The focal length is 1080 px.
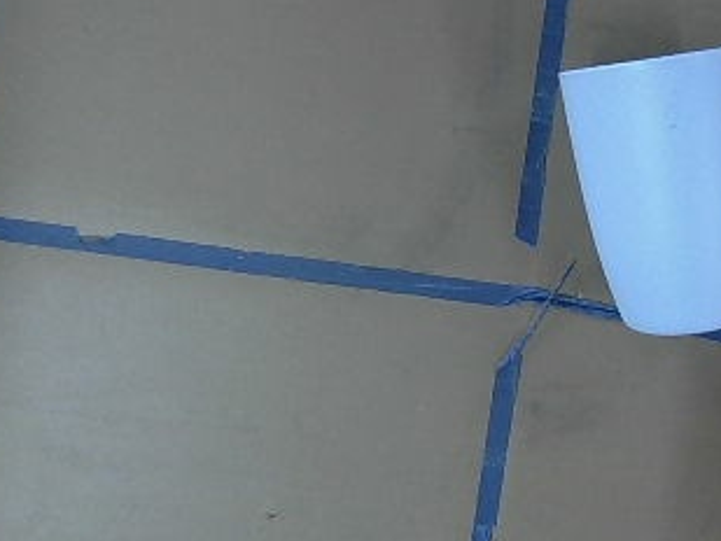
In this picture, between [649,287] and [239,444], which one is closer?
[649,287]

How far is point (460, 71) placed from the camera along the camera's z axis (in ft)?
1.500

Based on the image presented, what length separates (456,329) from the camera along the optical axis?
464 millimetres

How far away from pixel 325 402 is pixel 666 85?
19.8 cm

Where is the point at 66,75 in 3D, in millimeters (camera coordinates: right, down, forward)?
(-122, -82, 472)

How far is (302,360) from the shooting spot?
47.0cm

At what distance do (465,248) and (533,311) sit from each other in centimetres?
4.0

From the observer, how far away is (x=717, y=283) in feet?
1.302

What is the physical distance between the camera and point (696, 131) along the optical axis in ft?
1.252

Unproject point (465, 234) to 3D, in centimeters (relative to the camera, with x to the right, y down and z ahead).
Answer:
(4.5, -1.5, 46.1)

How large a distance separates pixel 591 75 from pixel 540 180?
7.9cm

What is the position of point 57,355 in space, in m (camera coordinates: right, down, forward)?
(-0.128, 0.036, 0.480)

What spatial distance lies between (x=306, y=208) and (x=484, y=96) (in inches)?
3.51

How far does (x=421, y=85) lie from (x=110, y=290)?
158 mm

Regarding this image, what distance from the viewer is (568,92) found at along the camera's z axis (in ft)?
1.312

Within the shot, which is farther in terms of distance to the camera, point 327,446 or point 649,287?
point 327,446

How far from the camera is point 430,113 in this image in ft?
1.507

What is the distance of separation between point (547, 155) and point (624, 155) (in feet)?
0.232

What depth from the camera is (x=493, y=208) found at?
46.0cm

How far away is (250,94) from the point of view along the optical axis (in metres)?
0.466
